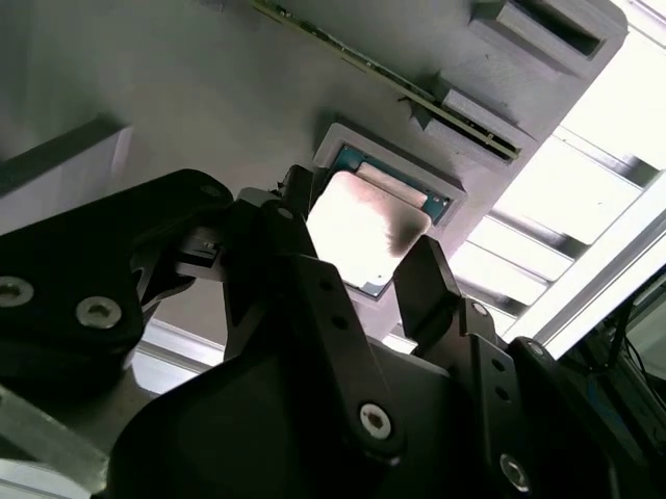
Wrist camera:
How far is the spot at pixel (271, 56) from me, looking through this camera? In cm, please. 14.4 centimeters, roughly.
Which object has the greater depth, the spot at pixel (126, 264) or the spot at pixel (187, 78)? Farther: the spot at pixel (187, 78)
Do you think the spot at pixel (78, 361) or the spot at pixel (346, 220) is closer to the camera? It looks like the spot at pixel (78, 361) is nearer.
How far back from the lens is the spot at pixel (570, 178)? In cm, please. Approximately 16.8 centimeters.
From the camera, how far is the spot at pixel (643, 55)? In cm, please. Maybe 14.4 centimeters.
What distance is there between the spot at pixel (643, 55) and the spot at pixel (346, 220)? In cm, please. Somewhere around 12.0 centimeters.
